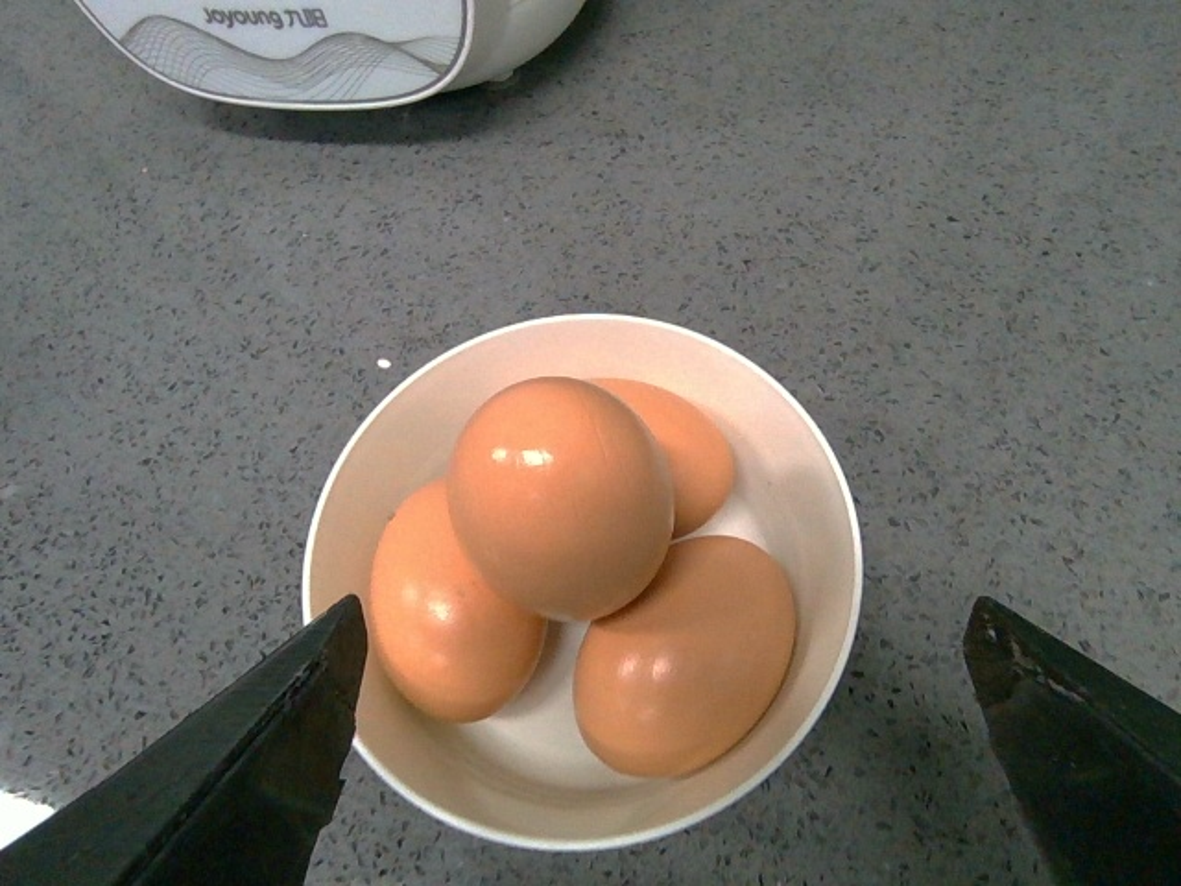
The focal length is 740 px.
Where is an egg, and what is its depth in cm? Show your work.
Location: (678, 672)
Endpoints: (593, 752), (781, 569)
Span in the image = √((781 − 593)² + (752 − 569)²) = 262 px
True span ≈ 5.5 cm
Distance = focal length × true span / span in the image = 740 × 5.5 / 262 = 15.5 cm
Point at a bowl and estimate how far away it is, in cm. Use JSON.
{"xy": [513, 779], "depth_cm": 16.3}
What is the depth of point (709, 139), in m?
0.281
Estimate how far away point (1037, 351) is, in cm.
22.3
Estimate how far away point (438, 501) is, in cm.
17.4
